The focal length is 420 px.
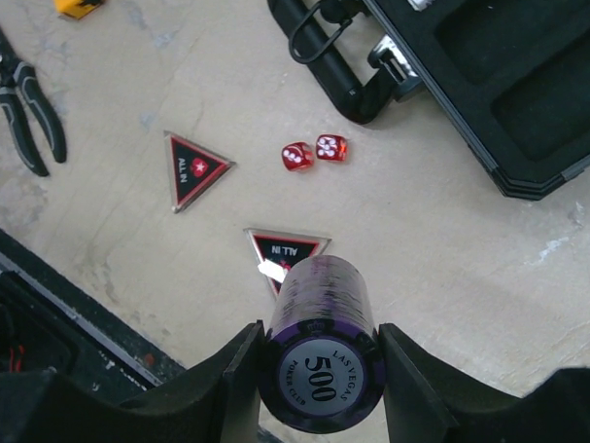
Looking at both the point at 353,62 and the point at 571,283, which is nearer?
the point at 571,283

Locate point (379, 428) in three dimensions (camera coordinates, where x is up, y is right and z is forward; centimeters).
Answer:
(-15.4, 6.3, 30.9)

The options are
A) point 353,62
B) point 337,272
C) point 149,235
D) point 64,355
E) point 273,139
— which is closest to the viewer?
point 337,272

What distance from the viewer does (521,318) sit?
0.263 m

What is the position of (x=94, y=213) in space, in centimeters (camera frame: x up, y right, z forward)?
(0.7, -19.0, 41.6)

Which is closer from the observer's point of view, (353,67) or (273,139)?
(353,67)

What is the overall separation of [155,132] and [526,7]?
0.298 m

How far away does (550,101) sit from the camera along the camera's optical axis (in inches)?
8.77

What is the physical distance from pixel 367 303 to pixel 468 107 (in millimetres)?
129

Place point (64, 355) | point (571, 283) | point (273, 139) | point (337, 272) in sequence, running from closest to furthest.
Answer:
point (337, 272) → point (571, 283) → point (273, 139) → point (64, 355)

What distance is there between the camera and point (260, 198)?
0.339m

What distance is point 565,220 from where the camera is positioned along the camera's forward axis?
0.815 feet

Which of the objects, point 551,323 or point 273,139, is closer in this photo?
point 551,323

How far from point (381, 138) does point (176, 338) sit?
0.816 feet

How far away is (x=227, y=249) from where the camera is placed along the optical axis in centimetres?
35.5

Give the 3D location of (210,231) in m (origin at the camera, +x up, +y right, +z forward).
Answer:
(-0.008, -0.070, 0.361)

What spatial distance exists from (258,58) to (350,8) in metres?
0.096

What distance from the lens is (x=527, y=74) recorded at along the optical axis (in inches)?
8.16

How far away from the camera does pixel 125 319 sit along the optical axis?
408mm

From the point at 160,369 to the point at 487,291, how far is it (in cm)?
29.2

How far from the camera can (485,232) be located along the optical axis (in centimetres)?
26.9

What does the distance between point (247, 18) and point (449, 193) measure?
207 millimetres

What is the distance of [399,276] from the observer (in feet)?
0.968
